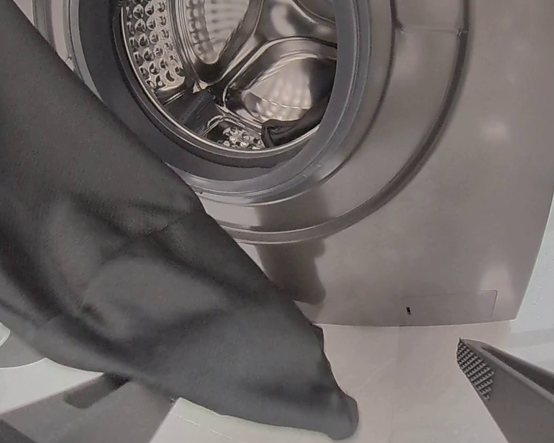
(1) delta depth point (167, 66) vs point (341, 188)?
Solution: Around 23.3 centimeters.
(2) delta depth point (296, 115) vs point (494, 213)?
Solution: Around 33.1 centimeters.
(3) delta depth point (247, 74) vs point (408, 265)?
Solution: Around 21.0 centimeters.
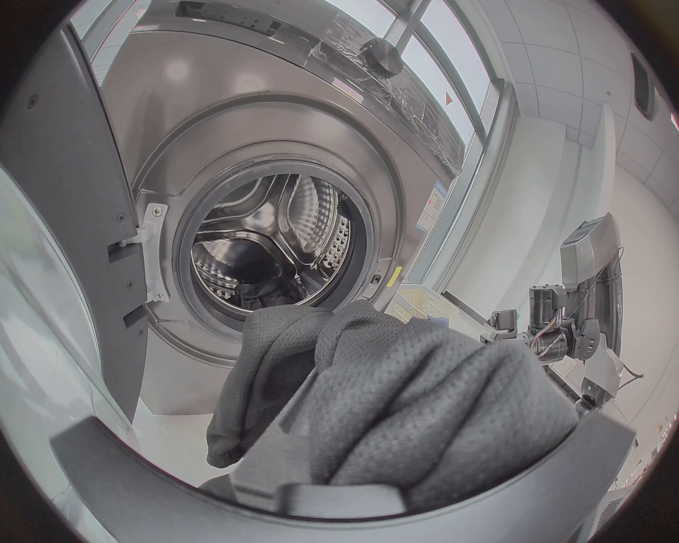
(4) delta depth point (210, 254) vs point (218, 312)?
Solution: Around 18.5 centimeters.
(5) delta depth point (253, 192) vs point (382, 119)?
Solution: Around 21.7 centimeters.
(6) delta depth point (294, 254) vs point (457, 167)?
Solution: Around 28.3 centimeters.
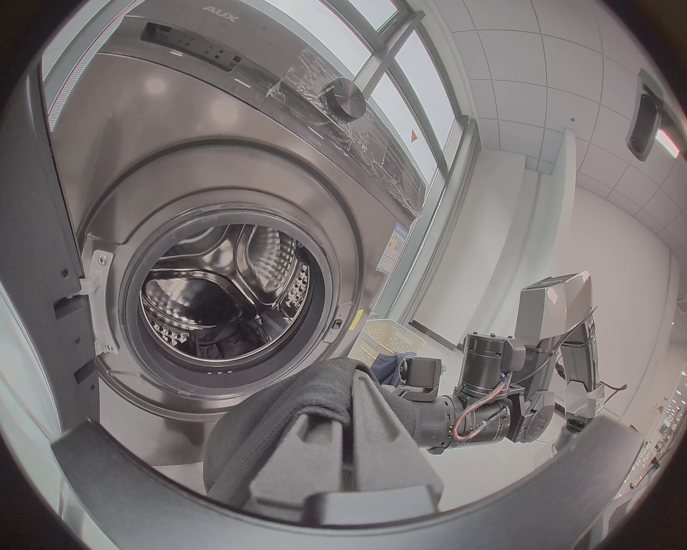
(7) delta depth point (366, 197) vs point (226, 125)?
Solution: Around 15.3 centimeters.
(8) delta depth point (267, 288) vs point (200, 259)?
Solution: Around 18.7 centimeters.
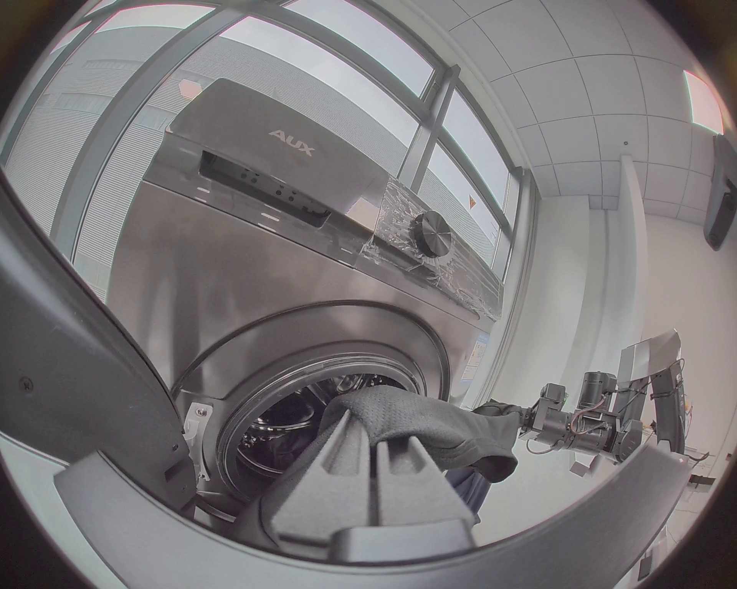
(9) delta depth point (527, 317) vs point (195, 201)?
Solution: Around 176.3 centimeters.
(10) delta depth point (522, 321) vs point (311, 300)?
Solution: Around 173.5 centimeters.
